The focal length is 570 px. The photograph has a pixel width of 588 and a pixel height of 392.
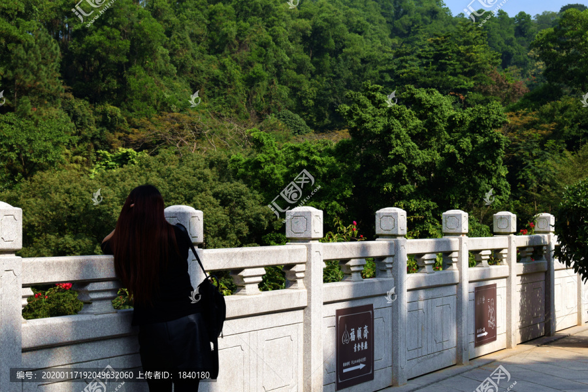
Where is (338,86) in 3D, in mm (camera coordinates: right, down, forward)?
(4057, -10067, 52688)

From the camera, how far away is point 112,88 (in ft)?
127

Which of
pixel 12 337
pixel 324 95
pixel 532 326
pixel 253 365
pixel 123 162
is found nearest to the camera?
pixel 12 337

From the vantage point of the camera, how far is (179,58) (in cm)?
4441

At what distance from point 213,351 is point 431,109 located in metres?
21.8

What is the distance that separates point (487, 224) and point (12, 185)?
22.0 m

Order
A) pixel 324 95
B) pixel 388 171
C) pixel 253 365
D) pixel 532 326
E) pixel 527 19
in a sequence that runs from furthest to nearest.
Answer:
1. pixel 527 19
2. pixel 324 95
3. pixel 388 171
4. pixel 532 326
5. pixel 253 365

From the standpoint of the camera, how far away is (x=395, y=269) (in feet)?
19.6

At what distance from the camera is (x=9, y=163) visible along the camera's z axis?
91.4 feet

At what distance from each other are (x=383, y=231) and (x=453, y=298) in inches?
59.9

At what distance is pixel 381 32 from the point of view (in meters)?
73.2

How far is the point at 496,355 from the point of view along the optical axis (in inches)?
295

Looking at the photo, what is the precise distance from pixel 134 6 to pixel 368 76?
884 inches

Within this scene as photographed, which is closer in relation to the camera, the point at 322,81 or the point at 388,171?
the point at 388,171

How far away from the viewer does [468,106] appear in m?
37.4

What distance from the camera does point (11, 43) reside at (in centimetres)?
3114

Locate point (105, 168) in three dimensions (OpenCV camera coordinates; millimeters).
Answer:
(-10357, -1490, 31469)

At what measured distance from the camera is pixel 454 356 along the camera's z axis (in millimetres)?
6906

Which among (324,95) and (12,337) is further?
(324,95)

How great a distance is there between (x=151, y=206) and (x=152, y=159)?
21752mm

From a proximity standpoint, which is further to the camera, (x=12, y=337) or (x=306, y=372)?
(x=306, y=372)

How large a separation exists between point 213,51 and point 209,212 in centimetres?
3483

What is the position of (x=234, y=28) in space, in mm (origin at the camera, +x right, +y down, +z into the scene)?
(-5349, -15161, 51812)
